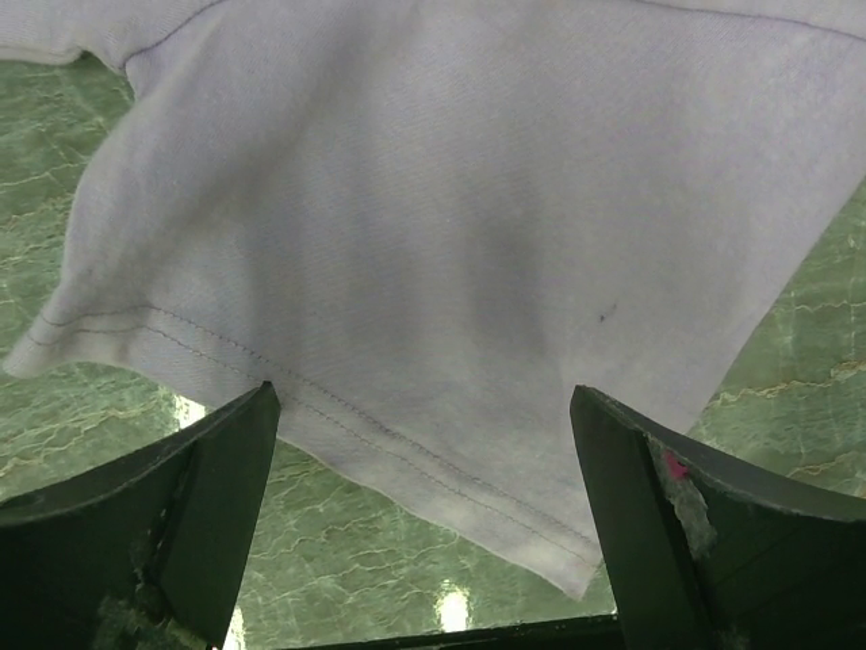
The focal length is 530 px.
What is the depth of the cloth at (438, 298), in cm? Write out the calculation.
Physical span ≈ 21.3 cm
Edges: (50, 298), (774, 298)
Span in pixels = 774 − 50 = 724 px
Depth = focal length × physical span ÷ span in pixels = 530 × 21.3 ÷ 724 = 15.6 cm
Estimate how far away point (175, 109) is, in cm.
12.9
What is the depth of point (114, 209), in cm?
12.9
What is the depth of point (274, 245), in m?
0.146
